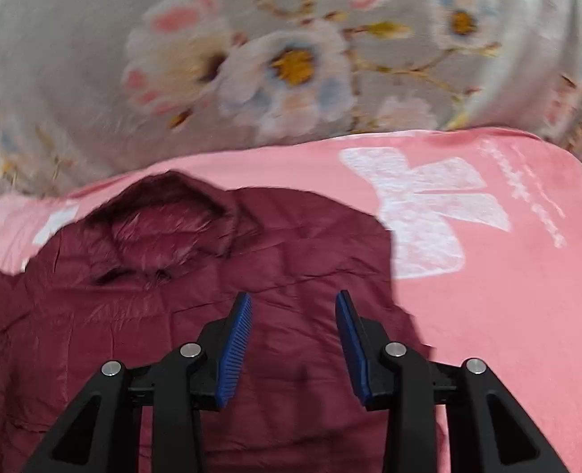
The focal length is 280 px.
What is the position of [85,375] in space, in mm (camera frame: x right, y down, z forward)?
(-197, 136, 183)

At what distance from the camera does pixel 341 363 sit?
194mm

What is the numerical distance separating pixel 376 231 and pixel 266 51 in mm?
288

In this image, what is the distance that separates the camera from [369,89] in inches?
15.56

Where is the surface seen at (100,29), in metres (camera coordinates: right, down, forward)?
(-0.263, -0.280, 0.226)

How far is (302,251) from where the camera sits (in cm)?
26.4

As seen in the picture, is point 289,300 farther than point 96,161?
No

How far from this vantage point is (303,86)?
1.249 ft

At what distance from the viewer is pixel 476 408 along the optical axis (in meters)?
0.05

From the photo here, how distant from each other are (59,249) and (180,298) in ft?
0.81

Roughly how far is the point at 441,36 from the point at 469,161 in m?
0.22

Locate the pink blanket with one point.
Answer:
(539, 315)

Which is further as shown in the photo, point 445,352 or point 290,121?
point 290,121

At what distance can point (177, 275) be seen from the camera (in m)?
0.27

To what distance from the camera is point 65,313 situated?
23.9cm

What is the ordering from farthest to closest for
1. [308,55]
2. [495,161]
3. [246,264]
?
[495,161]
[308,55]
[246,264]

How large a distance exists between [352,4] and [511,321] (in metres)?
0.43

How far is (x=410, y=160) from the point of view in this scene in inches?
16.11
